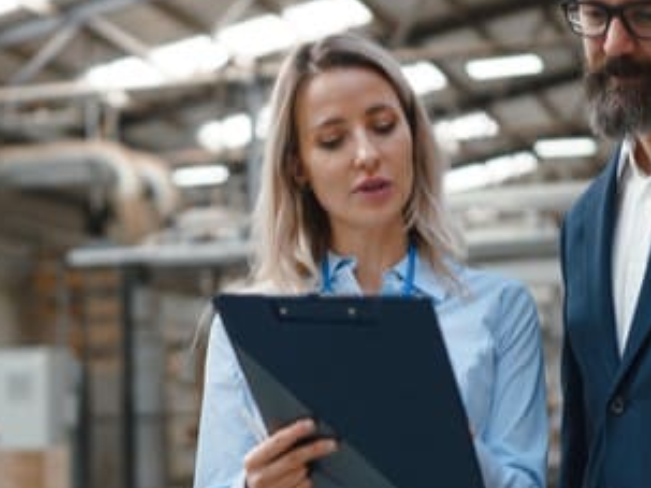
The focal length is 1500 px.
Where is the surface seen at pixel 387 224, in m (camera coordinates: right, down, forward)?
(0.08, -0.03, 1.97)

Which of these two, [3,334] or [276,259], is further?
[3,334]

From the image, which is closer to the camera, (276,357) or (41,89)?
(276,357)

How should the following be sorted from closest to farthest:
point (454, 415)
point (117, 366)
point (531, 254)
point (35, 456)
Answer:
point (454, 415)
point (35, 456)
point (531, 254)
point (117, 366)

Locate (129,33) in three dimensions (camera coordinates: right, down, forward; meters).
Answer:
(-2.24, -2.41, 17.20)

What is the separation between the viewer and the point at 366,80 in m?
1.95

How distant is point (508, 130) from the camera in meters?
21.8

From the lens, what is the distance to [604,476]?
5.83 feet

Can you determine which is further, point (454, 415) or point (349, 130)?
point (349, 130)

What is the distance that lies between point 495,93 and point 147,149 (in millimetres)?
5306

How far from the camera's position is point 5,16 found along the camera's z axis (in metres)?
16.0

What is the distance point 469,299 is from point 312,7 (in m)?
15.8

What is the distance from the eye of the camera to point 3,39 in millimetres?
16305

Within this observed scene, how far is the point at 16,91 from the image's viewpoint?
1650cm

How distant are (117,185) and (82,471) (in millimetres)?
3358

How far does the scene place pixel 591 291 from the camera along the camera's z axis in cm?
185

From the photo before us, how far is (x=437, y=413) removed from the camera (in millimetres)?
1638

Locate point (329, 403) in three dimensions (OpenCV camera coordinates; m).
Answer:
(0.00, 0.18, 1.68)

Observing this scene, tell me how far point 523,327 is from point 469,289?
3.3 inches

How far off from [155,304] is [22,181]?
2585mm

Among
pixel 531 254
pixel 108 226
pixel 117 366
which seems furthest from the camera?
pixel 108 226

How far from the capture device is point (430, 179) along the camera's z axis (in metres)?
2.01

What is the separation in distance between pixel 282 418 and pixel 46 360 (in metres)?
13.0
